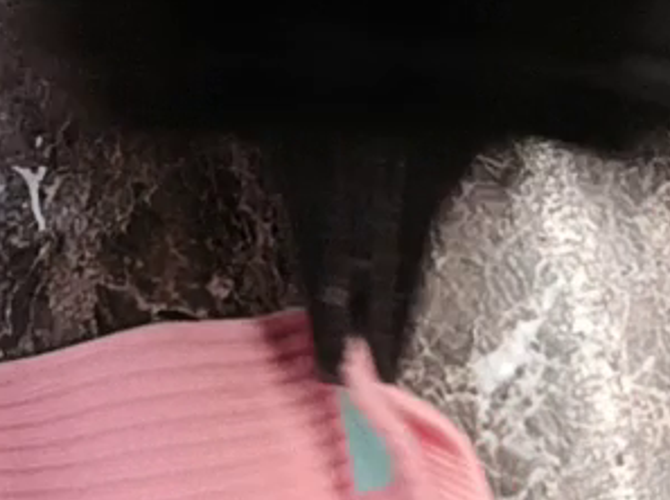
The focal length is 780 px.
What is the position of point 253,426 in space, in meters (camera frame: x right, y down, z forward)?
(-0.016, 0.033, 0.142)

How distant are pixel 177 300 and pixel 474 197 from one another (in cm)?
6.7

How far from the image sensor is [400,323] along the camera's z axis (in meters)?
0.129

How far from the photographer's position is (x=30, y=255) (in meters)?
0.164

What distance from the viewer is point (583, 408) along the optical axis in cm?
15.1

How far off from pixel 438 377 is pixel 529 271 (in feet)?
0.098

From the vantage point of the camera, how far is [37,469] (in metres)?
0.142

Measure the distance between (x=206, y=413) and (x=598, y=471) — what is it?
0.080 meters

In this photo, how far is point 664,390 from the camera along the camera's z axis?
151 millimetres

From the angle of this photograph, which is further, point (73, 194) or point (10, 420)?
point (73, 194)

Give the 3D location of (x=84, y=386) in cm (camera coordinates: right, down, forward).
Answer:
(-5.0, 2.6, 14.7)

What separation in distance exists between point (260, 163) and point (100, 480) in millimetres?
74

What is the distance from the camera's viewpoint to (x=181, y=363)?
5.77 inches

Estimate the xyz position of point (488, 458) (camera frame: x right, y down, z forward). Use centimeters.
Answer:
(3.0, 4.2, 14.9)

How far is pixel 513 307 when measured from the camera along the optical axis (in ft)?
0.517

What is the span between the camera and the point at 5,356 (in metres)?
0.157

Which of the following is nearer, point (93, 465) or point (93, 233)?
point (93, 465)

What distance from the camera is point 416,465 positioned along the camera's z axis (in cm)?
13.4

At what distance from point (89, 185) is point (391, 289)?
0.263ft
